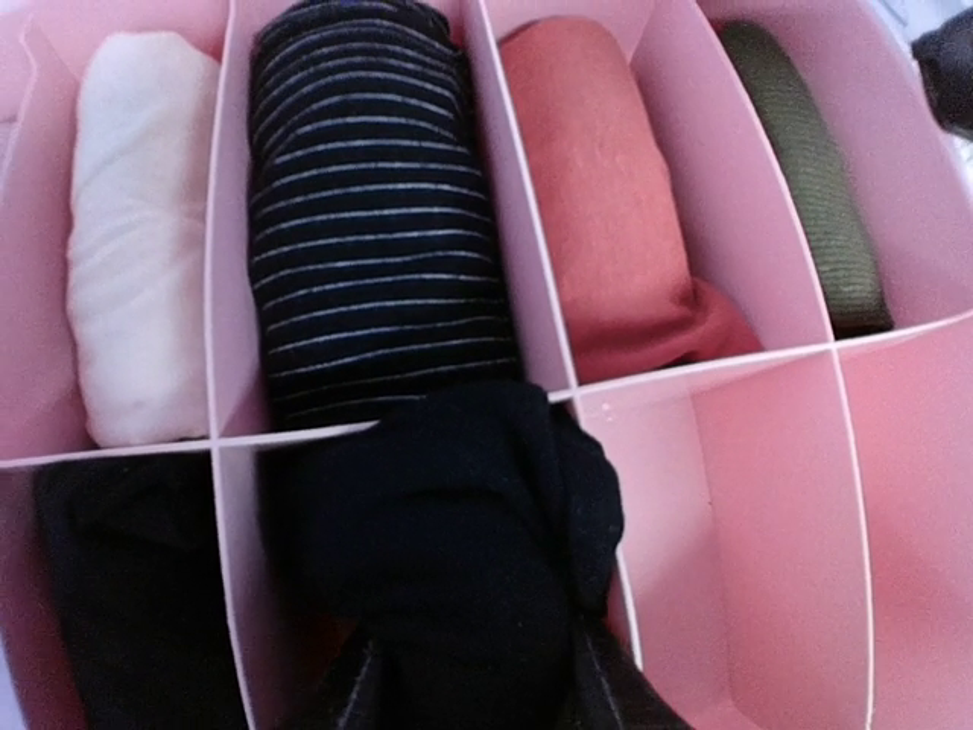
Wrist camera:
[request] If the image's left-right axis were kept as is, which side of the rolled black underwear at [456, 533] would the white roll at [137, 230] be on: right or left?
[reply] left
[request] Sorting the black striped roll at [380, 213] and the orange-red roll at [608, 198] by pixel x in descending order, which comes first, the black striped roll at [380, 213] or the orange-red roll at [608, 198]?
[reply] the orange-red roll
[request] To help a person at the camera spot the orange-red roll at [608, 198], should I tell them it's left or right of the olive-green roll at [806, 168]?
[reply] left
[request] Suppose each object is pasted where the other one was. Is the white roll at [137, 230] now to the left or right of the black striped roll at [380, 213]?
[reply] right
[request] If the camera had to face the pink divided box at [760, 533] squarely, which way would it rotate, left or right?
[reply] right
